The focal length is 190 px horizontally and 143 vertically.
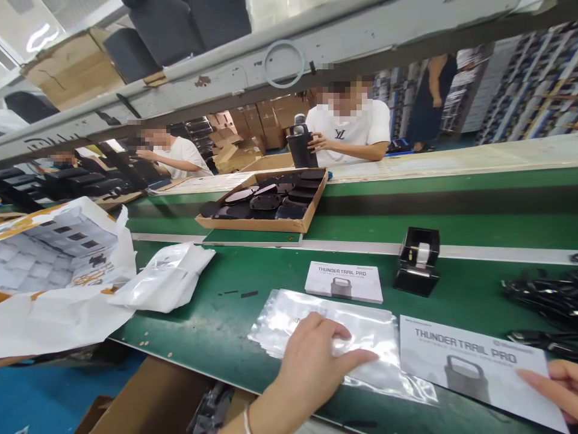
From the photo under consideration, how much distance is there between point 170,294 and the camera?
1.203 ft

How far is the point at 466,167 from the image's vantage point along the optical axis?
26.85 inches

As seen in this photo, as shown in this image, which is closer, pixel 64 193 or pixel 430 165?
pixel 430 165

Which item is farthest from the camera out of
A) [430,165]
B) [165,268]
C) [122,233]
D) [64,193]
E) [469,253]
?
[64,193]

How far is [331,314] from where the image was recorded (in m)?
0.305

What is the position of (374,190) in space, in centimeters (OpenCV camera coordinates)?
(31.3, -13.1, 70.6)

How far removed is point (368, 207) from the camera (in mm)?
693

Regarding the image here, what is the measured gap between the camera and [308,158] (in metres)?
0.851

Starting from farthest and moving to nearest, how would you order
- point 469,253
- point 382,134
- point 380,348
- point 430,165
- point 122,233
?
1. point 382,134
2. point 430,165
3. point 122,233
4. point 469,253
5. point 380,348

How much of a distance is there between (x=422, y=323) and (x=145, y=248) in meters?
0.753

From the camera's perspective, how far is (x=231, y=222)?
510mm

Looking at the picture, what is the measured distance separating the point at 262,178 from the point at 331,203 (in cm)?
34.9

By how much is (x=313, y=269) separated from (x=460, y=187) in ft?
2.032

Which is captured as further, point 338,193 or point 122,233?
point 338,193

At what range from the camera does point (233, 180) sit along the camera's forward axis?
3.689 ft

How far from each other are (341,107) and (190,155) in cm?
119.0

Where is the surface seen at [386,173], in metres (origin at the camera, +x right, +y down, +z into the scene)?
(0.387, -0.231, 0.771)

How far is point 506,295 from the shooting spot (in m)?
0.291

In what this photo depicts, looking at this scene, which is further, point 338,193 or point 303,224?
point 338,193

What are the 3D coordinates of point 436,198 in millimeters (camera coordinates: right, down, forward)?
(480, -79, 636)

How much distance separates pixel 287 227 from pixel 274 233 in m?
0.055

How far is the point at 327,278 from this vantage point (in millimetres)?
353

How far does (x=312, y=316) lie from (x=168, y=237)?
0.624 m
